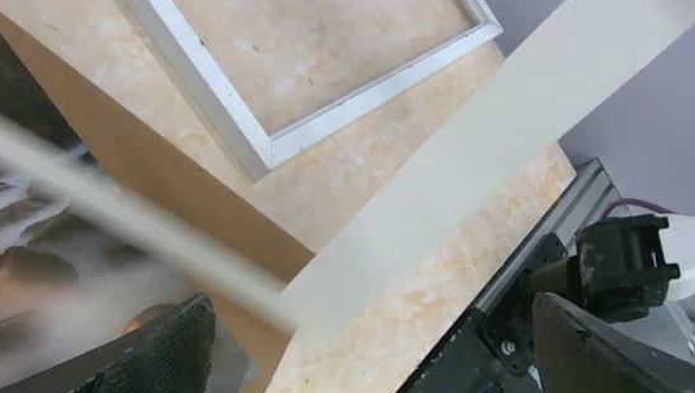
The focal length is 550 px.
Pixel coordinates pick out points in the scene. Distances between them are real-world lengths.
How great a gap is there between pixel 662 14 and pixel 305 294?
26.4 centimetres

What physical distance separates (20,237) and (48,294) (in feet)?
0.119

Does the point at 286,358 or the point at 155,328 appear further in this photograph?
the point at 286,358

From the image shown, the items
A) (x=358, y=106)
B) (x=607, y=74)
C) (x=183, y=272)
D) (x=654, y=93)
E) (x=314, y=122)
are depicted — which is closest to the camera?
(x=607, y=74)

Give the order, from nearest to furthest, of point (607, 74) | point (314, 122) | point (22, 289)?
1. point (607, 74)
2. point (22, 289)
3. point (314, 122)

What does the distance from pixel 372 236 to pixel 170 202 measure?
0.149 meters

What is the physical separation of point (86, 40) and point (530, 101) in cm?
30.9

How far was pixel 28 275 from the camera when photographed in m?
0.313

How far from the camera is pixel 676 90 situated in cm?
68.7

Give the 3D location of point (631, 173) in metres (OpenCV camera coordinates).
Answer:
(0.409, -0.034, 0.764)

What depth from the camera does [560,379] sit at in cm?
12.1

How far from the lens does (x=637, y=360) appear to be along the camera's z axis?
0.302ft

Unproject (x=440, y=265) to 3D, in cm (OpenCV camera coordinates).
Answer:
(8.9, 6.6, 51.5)

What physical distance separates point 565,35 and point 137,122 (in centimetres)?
28.7

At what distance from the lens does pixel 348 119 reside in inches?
18.91

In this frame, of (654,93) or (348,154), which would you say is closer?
(348,154)

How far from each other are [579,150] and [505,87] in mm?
607

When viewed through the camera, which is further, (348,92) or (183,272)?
(348,92)

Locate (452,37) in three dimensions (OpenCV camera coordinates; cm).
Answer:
(13.0, -19.5, 67.9)

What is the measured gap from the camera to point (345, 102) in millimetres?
486

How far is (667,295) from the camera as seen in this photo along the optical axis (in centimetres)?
45.0

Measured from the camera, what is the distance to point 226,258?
0.389 meters

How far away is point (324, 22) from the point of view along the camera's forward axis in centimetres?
54.9
